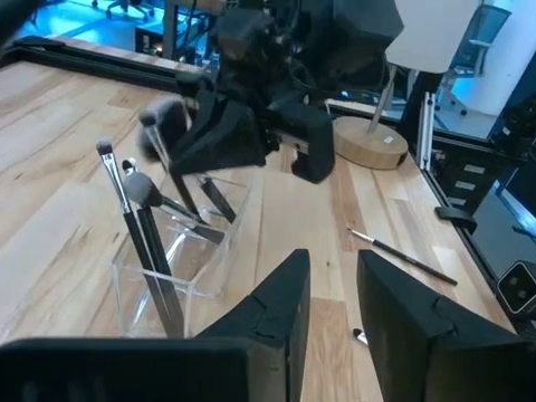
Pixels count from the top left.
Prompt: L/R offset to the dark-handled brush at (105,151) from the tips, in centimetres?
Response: left 14.2 centimetres

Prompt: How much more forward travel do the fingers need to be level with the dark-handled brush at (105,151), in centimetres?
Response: 14.0 centimetres

